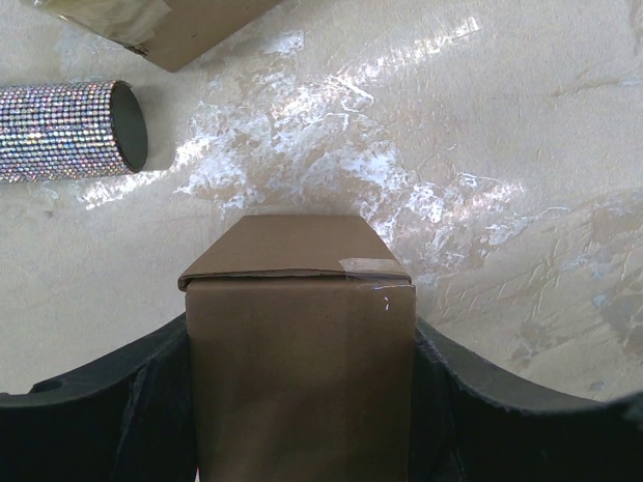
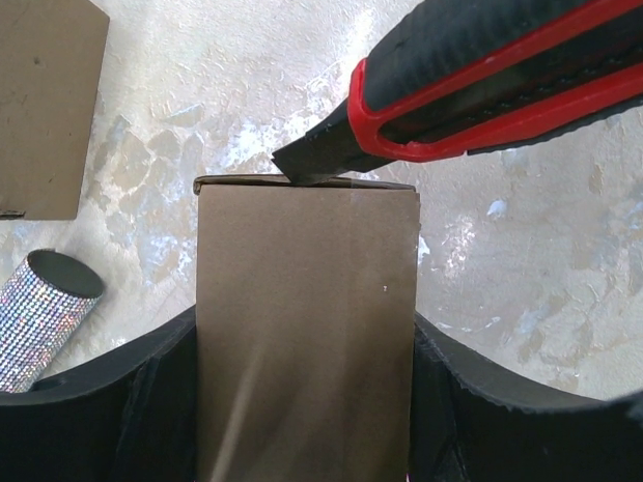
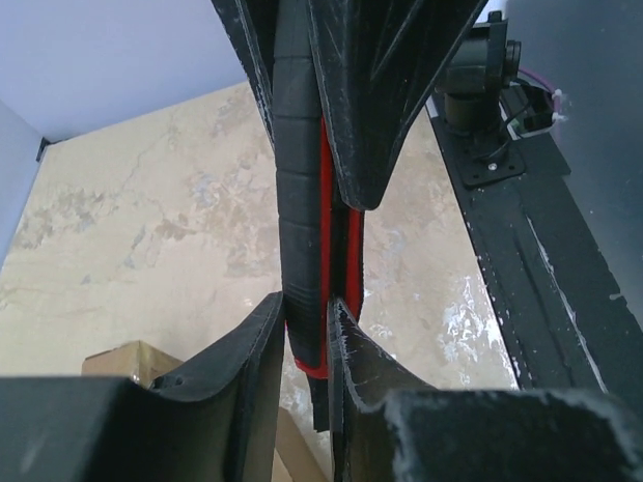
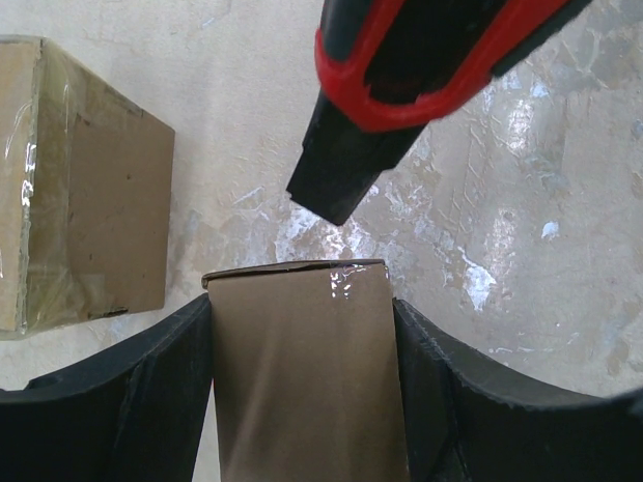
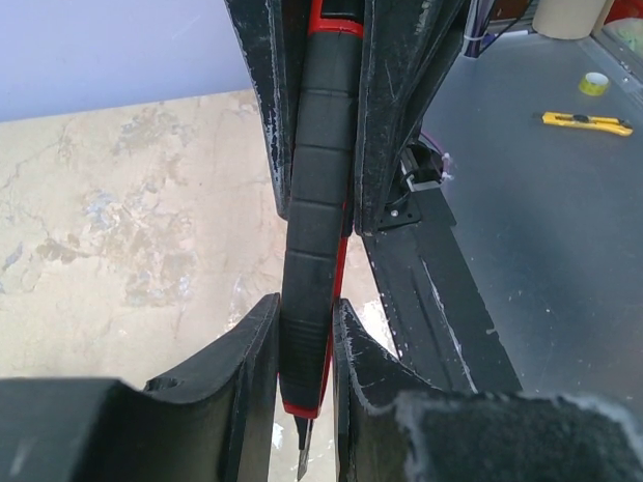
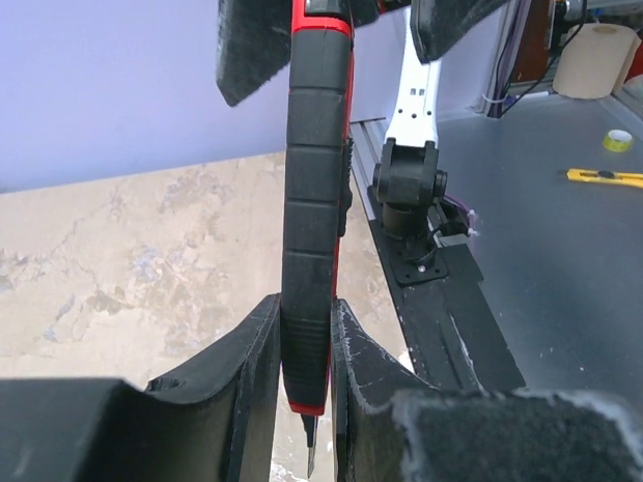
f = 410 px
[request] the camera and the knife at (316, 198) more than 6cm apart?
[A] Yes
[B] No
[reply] [A] Yes
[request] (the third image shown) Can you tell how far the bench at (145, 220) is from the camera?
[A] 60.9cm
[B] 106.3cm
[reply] [A] 60.9cm
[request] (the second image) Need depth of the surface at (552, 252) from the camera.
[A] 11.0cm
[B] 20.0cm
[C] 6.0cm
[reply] [B] 20.0cm
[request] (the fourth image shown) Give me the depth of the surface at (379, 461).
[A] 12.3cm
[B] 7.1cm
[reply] [A] 12.3cm
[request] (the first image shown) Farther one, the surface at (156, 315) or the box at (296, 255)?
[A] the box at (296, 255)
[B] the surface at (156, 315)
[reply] [B] the surface at (156, 315)
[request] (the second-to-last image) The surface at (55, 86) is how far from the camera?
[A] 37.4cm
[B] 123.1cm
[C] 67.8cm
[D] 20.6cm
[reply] [C] 67.8cm
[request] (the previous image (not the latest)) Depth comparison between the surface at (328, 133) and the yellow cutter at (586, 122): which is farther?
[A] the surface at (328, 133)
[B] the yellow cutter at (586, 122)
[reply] [B] the yellow cutter at (586, 122)
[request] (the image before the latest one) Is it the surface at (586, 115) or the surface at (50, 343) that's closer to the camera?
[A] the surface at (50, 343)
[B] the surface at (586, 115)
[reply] [A] the surface at (50, 343)
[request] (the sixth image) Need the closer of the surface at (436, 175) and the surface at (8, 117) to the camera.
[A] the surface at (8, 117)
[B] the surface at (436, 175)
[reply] [B] the surface at (436, 175)
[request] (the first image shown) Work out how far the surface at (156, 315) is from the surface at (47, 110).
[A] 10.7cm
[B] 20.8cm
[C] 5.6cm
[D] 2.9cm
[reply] [A] 10.7cm
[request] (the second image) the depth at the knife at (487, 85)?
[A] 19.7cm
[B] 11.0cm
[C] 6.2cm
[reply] [C] 6.2cm
